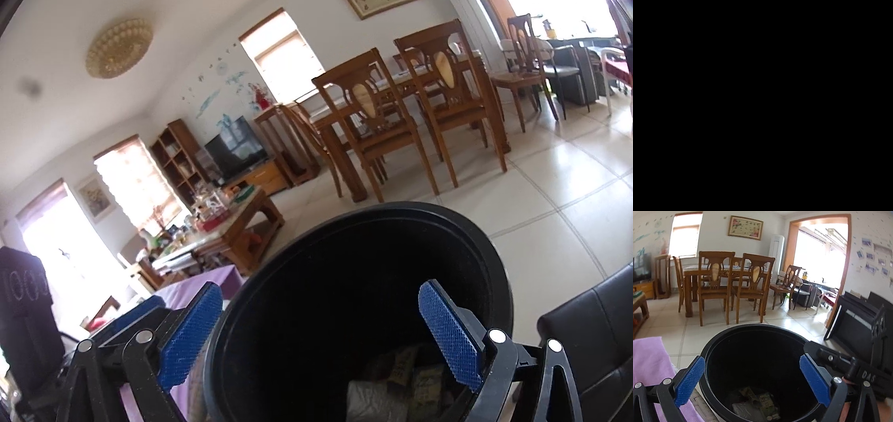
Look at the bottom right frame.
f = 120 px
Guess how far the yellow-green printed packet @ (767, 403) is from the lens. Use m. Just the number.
0.332
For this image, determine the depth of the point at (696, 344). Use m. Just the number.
1.217
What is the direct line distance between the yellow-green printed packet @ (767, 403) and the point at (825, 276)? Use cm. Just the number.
492.8
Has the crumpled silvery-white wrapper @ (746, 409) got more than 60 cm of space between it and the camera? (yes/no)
no
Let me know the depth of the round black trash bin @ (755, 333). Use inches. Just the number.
13.7
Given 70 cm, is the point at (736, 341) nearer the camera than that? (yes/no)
yes
